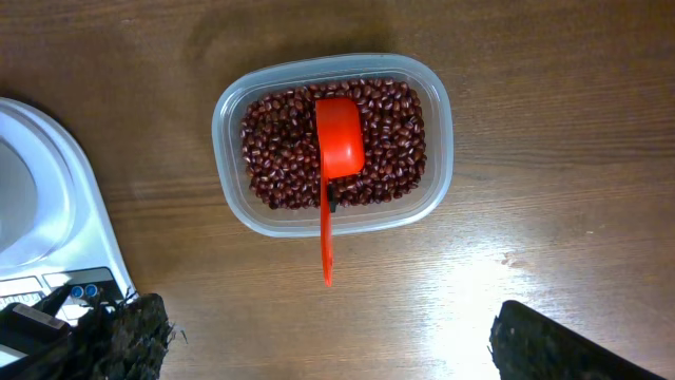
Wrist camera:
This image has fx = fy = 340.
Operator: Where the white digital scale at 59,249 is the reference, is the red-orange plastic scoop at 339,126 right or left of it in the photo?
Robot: right
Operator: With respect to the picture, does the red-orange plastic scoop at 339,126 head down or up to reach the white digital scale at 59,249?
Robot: down
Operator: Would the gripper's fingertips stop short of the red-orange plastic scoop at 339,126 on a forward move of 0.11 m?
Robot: Yes
